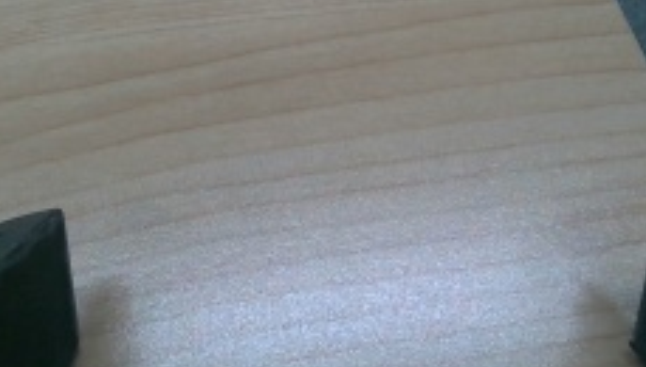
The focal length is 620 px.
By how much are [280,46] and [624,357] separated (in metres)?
0.083

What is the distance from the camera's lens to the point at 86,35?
0.123 m

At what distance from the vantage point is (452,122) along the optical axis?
11.7cm

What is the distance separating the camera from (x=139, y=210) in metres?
0.106

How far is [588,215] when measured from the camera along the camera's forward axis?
0.108 meters

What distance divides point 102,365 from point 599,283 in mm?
81

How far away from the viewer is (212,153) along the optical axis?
0.366ft

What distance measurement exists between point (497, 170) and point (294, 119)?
3.8 centimetres

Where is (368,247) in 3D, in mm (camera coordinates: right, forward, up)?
(8, 104, -11)

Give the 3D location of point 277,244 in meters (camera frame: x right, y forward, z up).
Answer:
(-0.008, 0.104, -0.010)

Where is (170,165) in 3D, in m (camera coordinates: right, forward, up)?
(-0.028, 0.110, 0.003)

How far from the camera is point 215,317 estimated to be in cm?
9.7

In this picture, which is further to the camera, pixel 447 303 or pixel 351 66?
pixel 351 66

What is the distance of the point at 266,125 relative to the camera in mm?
115

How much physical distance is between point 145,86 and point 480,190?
0.217 ft

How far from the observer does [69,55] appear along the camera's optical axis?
121 mm

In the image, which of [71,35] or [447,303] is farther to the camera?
[71,35]

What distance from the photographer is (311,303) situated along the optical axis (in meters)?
0.099

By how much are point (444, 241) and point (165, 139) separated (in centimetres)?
5.3
